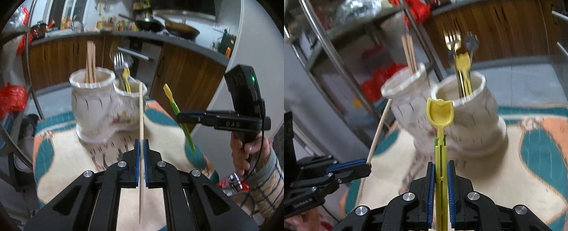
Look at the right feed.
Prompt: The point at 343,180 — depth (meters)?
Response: 0.145 m.

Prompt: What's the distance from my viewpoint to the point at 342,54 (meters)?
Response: 0.817 m.

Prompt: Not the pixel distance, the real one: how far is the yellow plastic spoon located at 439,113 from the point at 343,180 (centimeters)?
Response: 12.9 cm.

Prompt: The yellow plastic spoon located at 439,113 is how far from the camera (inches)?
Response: 5.2 in.

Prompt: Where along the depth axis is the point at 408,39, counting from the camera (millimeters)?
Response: 240 mm.

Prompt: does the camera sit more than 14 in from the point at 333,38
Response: Yes.

